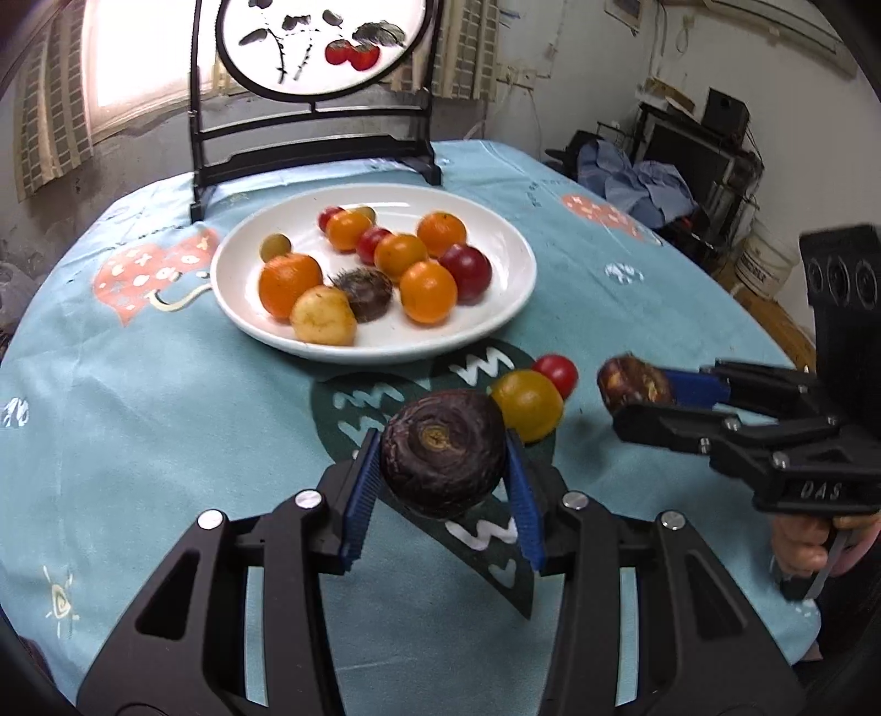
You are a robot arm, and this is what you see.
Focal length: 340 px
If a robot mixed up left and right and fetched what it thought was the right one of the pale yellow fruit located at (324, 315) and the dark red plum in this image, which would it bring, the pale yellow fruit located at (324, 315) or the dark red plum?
The pale yellow fruit.

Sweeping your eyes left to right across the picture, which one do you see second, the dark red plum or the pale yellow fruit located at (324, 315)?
The dark red plum.

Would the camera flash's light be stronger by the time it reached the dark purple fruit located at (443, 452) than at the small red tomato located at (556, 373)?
Yes.

